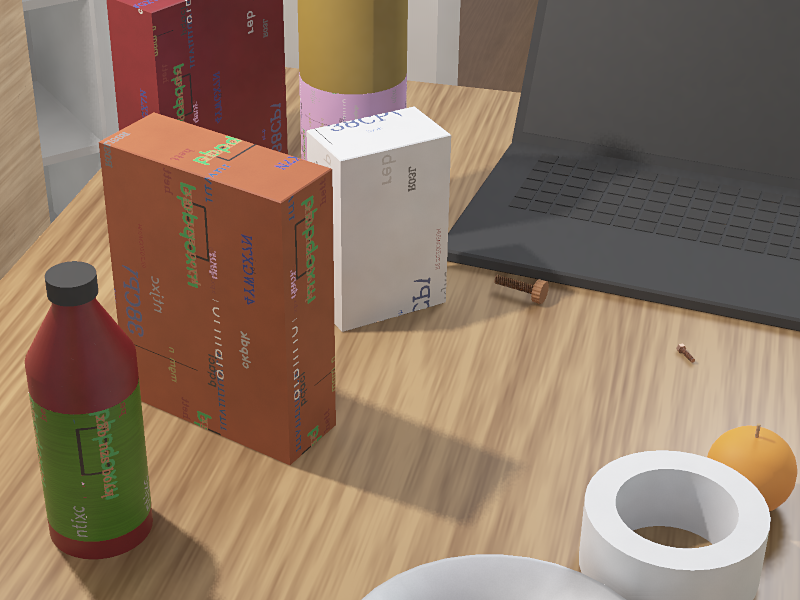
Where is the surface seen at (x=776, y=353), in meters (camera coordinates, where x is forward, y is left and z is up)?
(1.161, -0.292, -0.041)

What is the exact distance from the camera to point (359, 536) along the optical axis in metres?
0.975

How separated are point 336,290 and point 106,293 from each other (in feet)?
0.651

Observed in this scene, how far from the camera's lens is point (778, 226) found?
130.4 cm

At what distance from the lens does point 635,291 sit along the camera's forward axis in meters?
1.220

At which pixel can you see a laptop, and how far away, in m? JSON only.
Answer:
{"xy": [653, 158], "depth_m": 1.404}

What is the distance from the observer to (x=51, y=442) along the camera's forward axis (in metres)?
0.909

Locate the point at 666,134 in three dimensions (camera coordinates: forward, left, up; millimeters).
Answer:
(1399, -249, 155)

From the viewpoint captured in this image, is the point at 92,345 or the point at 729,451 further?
the point at 729,451

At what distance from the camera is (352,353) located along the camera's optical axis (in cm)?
115.4

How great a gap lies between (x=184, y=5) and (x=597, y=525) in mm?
590

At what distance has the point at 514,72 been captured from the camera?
10.210ft

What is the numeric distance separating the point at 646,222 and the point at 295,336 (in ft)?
1.434

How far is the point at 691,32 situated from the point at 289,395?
604 mm

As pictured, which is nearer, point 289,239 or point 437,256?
point 289,239

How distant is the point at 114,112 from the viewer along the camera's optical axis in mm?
2164

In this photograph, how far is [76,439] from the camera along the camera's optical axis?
2.959ft

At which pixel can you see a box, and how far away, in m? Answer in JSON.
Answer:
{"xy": [225, 281], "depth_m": 0.986}
